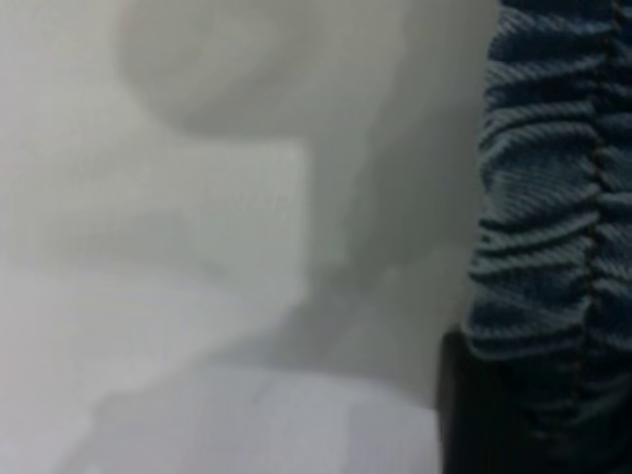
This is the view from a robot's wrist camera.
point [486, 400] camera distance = 9.9cm
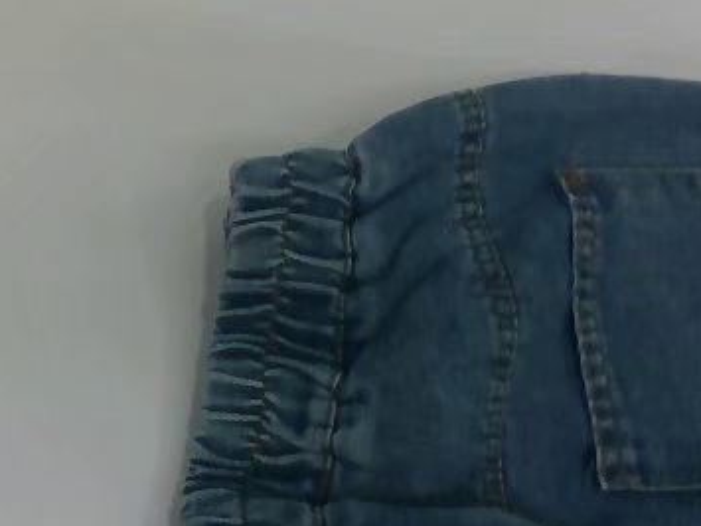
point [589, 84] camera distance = 45.0cm
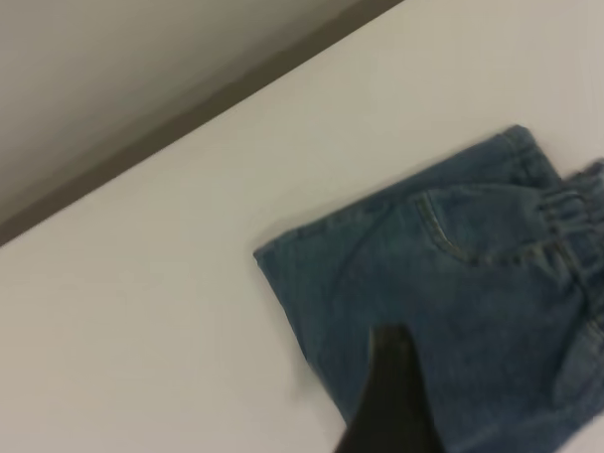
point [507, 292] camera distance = 45.8cm
